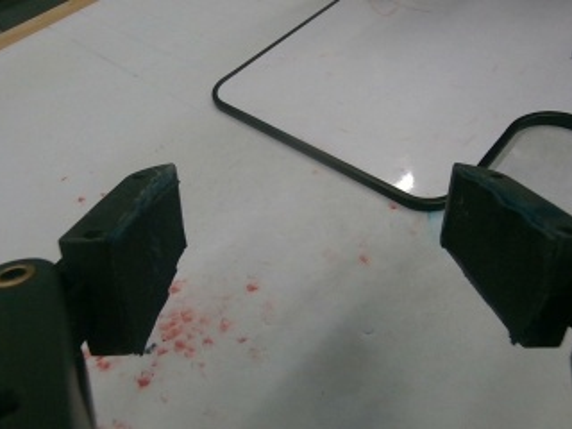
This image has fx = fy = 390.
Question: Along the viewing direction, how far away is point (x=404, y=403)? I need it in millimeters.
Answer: 121

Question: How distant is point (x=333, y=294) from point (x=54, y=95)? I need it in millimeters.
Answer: 248

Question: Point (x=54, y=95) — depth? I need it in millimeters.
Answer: 274

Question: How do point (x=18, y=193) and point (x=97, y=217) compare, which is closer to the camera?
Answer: point (x=97, y=217)

